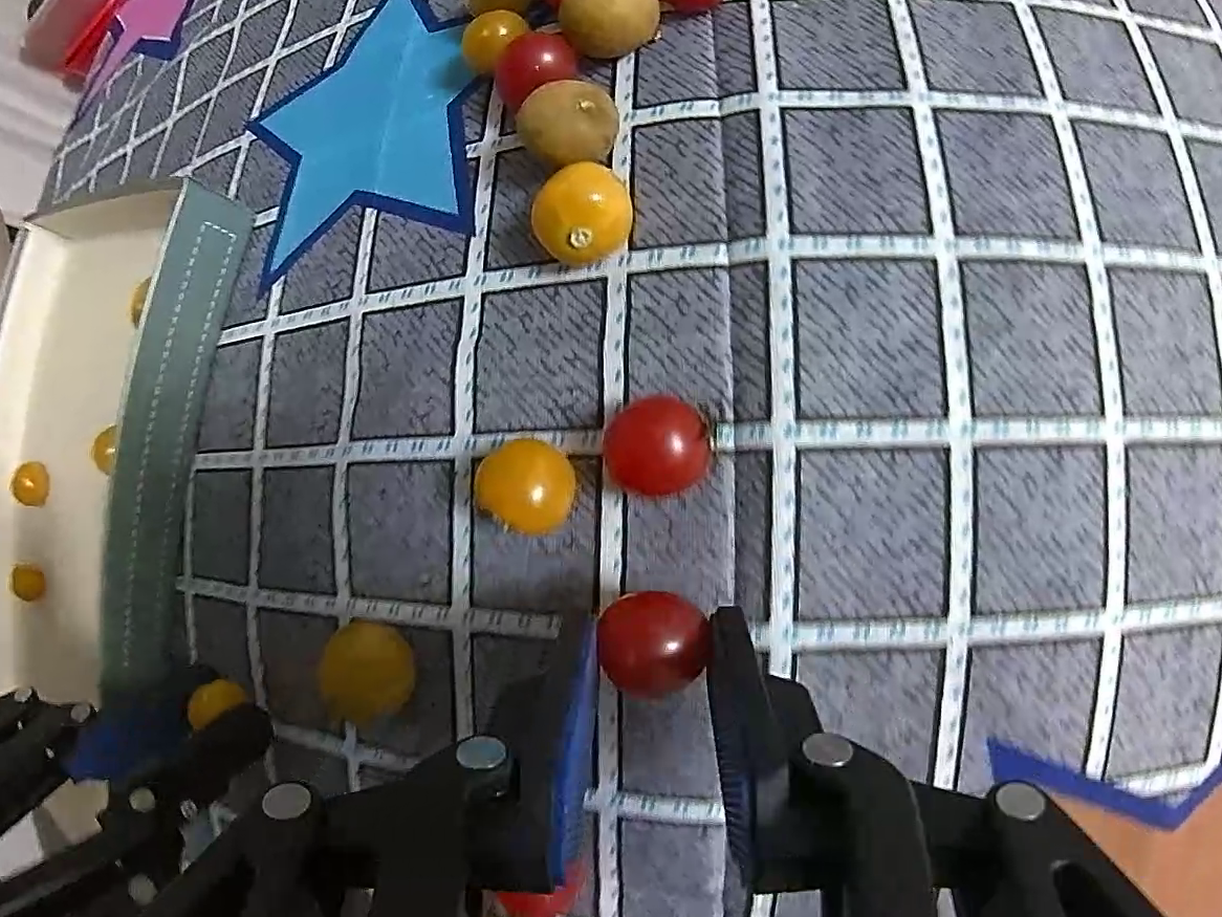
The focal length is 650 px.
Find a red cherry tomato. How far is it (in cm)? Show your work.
Location: (653, 642)
Endpoints: (653, 591), (653, 698)
Span in the image = 698 - 591 = 107 px
True span ~ 2.0 cm
Distance = focal length * true span / span in the image = 650 * 2.0 / 107 = 12.1 cm
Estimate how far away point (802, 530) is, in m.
0.12
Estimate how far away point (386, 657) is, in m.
0.13
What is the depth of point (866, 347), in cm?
11.7
